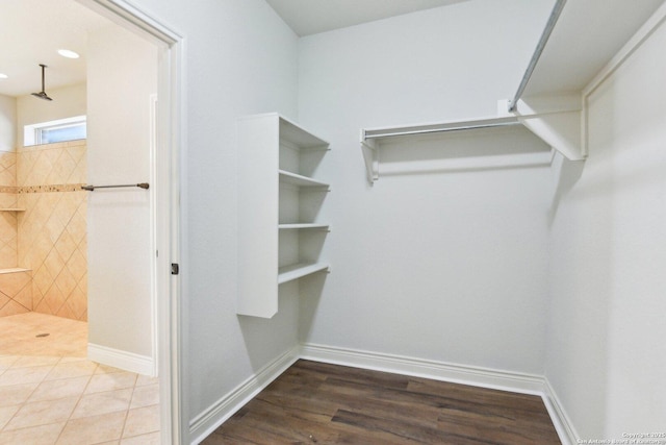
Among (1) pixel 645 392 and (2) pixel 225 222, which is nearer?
(1) pixel 645 392

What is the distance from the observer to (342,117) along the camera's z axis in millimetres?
2533

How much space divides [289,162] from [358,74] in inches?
33.1

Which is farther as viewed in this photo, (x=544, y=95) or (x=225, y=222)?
(x=225, y=222)

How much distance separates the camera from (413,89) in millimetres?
2344

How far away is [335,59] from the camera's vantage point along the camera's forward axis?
256 centimetres

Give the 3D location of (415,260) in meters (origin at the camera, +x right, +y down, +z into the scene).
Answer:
(0.59, 0.27, 2.36)

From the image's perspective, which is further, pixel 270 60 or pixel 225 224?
pixel 270 60

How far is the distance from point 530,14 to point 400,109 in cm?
95

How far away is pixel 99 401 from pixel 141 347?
0.42 meters

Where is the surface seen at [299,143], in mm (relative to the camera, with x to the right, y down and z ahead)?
(-258, -603, 2510)

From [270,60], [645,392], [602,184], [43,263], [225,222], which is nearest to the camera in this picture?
[645,392]

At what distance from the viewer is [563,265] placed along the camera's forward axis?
1805mm

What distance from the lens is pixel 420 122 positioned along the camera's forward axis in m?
2.31

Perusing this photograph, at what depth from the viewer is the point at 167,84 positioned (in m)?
1.53

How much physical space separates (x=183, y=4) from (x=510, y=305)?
99.1 inches

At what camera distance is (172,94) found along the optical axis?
5.03 feet

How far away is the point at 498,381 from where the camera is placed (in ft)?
7.09

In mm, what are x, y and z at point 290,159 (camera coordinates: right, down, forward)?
(-325, -482, 2541)

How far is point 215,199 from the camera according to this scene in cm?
179

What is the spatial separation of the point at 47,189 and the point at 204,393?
359cm

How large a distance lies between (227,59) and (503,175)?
6.02 feet

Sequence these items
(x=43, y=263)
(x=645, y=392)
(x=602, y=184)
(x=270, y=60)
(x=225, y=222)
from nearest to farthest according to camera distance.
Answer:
(x=645, y=392) → (x=602, y=184) → (x=225, y=222) → (x=270, y=60) → (x=43, y=263)
